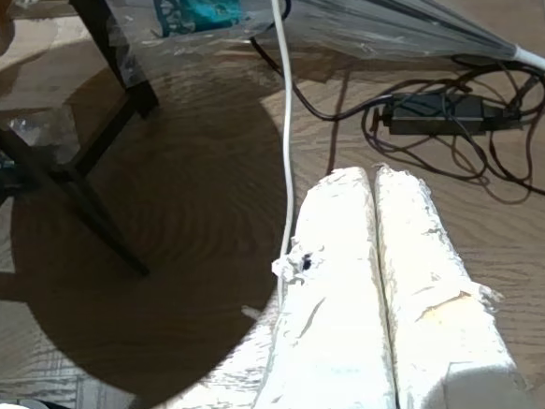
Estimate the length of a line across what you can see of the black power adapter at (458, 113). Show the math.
Physical size ~ 15.9 cm
Opposite edges: (381, 113), (508, 113)
Apparent size = 508 - 381 = 127 px
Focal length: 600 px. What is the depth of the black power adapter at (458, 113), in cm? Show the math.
Distance from the camera = focal length * physical size / apparent size = 600 * 15.9 / 127 = 75.1 cm
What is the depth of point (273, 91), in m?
0.84
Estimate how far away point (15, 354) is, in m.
0.75
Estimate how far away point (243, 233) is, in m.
0.78
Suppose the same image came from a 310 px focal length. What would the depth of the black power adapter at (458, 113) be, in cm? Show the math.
Distance from the camera = focal length * physical size / apparent size = 310 * 15.9 / 127 = 38.8 cm
